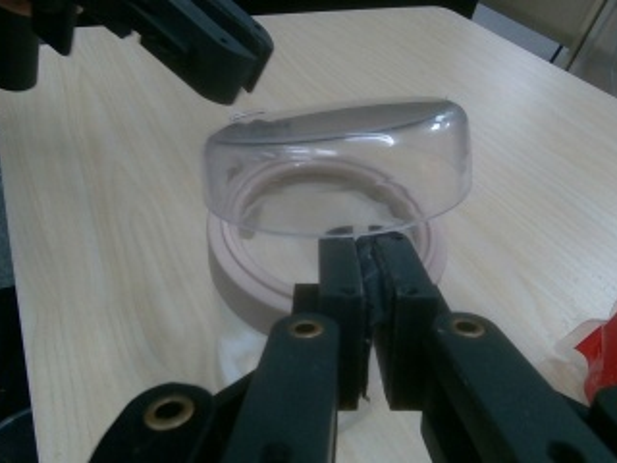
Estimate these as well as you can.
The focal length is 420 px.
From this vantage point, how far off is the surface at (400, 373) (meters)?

0.076 meters

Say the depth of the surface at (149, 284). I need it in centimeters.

22.8 centimeters

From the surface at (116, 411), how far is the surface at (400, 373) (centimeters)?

15.1 centimeters

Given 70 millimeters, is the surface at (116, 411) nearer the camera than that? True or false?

False

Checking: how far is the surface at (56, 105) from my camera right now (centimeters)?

33.4 centimeters

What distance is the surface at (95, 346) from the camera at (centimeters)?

19.9 centimeters

